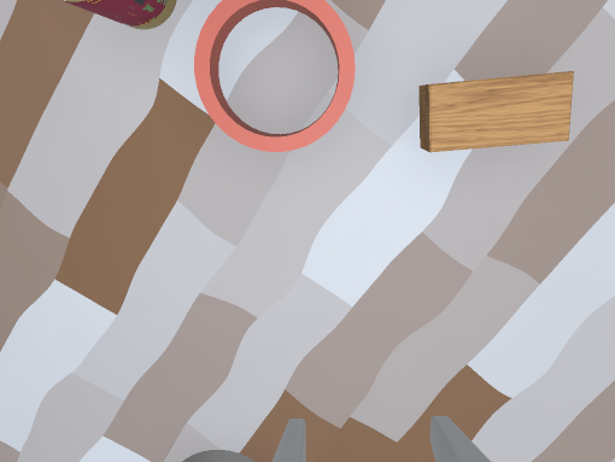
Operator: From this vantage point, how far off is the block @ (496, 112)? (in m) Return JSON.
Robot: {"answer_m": 0.260}
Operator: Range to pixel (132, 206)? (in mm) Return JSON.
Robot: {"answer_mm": 313}
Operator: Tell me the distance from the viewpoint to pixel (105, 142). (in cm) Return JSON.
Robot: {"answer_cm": 30.1}
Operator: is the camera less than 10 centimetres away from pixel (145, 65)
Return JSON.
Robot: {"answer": false}
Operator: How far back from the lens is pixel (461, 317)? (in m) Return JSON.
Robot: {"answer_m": 0.329}
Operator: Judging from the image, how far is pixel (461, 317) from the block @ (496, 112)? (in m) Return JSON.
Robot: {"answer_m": 0.149}
